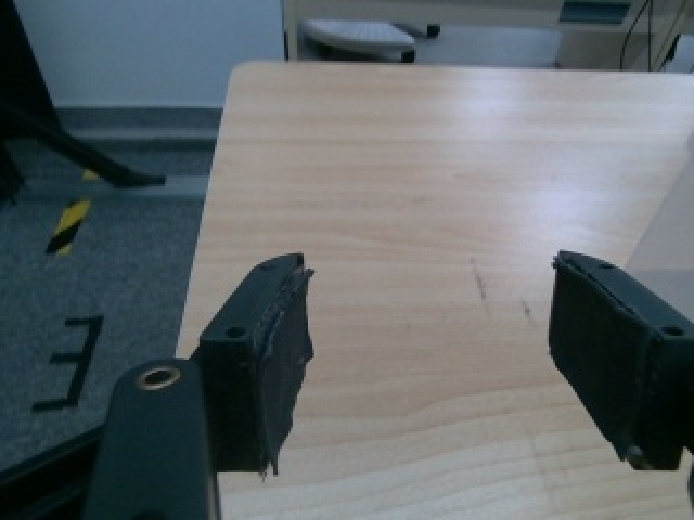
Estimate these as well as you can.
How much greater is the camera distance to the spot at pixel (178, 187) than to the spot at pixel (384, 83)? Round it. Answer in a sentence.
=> The spot at pixel (178, 187) is more remote from the camera than the spot at pixel (384, 83) by 84 centimeters.
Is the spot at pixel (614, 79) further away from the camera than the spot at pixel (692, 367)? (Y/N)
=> Y.
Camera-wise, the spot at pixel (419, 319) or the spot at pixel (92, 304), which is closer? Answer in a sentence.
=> Of the spot at pixel (419, 319) and the spot at pixel (92, 304), the lower depth value goes to the spot at pixel (419, 319).
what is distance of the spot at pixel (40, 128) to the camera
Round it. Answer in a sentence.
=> Measured from the camera, the spot at pixel (40, 128) is 110 centimeters away.
